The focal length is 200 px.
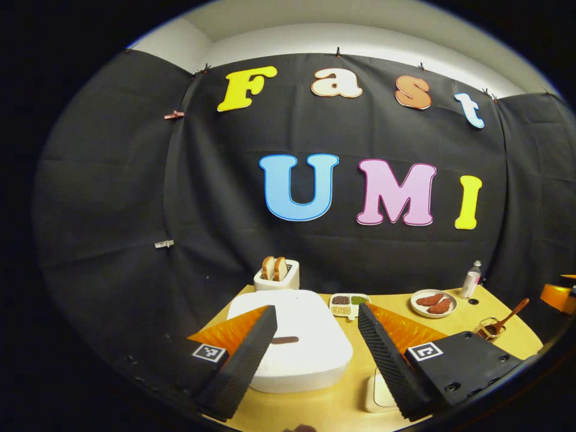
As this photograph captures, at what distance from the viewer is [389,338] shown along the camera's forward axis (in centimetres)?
7.3

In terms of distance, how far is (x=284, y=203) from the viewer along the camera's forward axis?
80.2 cm

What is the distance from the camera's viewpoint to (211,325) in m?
0.54

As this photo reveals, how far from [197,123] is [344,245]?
0.99 meters

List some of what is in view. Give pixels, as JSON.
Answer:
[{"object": "spoon", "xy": [509, 317]}]

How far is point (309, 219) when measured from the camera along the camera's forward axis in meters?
0.79

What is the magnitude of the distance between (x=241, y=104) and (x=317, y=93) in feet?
1.18

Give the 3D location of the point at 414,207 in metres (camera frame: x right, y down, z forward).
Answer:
(0.534, -0.046, 0.685)

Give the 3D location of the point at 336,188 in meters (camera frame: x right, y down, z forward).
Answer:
(0.193, -0.129, 0.749)

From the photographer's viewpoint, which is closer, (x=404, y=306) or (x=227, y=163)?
(x=404, y=306)

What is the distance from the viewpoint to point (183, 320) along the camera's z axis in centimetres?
81.9

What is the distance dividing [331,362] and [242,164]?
844 mm

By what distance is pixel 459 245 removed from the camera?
644 mm

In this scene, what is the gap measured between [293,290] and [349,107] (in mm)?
834

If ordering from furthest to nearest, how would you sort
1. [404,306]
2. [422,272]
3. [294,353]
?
[422,272] → [404,306] → [294,353]

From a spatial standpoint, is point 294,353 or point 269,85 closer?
point 294,353

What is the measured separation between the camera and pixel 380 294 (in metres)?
0.75

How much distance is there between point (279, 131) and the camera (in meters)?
0.76
